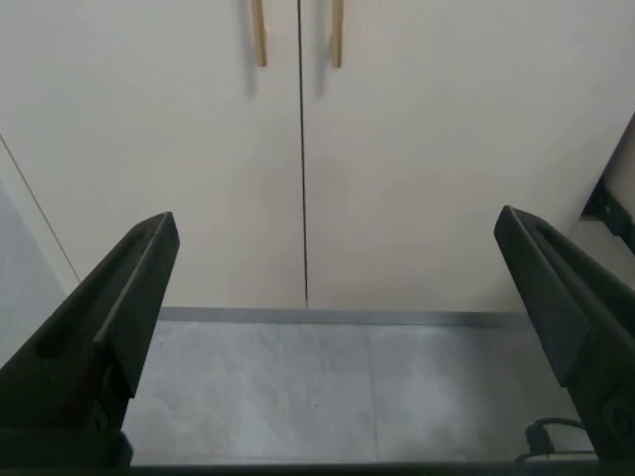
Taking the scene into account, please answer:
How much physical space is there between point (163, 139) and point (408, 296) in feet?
1.441

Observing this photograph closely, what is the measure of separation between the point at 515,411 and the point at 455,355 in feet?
0.416

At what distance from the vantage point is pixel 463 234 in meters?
0.612

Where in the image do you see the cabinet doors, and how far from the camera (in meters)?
(308, 132), 0.498 meters

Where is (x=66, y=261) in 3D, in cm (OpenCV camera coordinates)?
(-37.9, 3.5, 63.0)

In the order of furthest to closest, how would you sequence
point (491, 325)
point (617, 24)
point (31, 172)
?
point (491, 325) > point (31, 172) > point (617, 24)

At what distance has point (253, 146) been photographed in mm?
508

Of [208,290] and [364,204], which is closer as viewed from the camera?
[364,204]

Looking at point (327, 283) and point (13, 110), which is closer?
point (13, 110)

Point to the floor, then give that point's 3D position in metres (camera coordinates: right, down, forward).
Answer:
[322, 384], at (0.008, 0.247, 0.717)

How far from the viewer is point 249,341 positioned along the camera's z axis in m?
0.763

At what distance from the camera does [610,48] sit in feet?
1.455

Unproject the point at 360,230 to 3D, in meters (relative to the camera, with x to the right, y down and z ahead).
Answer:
(0.060, -0.010, 0.601)

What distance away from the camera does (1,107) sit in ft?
1.547

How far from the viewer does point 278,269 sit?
2.126 feet

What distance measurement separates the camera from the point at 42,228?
59.0 cm

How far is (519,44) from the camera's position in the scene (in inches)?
17.27

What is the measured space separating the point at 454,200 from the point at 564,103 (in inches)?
6.48

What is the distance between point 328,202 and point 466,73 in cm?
22.2
